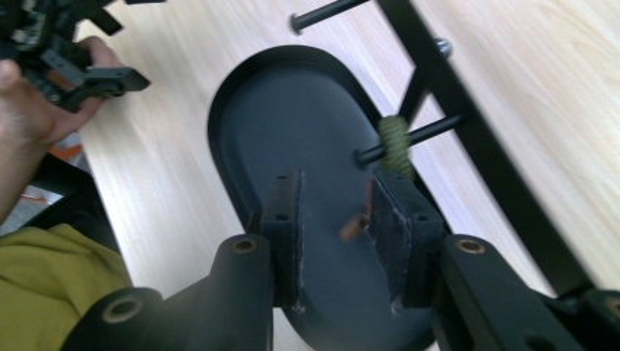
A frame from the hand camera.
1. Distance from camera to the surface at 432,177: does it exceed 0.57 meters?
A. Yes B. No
B.
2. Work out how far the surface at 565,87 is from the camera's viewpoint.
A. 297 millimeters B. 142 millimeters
A.
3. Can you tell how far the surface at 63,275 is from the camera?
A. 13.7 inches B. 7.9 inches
A.
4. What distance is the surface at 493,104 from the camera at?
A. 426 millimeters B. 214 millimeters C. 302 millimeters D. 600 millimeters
C.
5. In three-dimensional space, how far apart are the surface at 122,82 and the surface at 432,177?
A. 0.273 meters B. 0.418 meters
A.
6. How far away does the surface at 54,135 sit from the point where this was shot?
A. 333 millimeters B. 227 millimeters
A.
